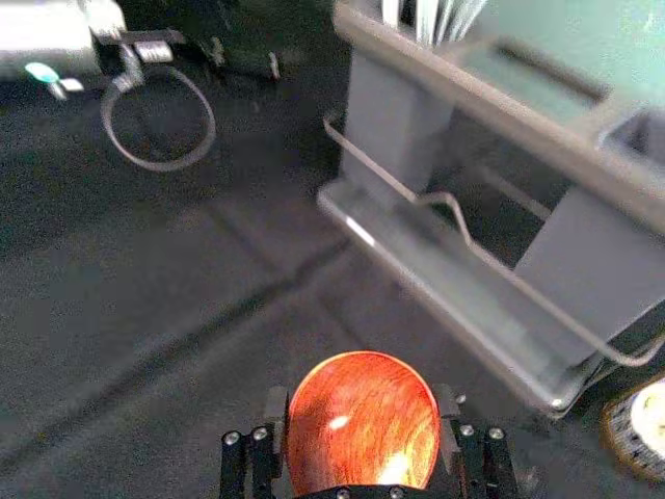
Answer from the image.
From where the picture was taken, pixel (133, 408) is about 24.7 cm away.
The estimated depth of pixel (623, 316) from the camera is 19.3 cm.
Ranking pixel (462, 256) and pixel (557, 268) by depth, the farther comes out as pixel (462, 256).
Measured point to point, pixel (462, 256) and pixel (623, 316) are 13.4 cm apart.
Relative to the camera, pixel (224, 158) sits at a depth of 38.5 cm.
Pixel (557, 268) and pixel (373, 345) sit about 12.6 cm from each other.
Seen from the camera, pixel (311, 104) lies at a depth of 45.3 cm.
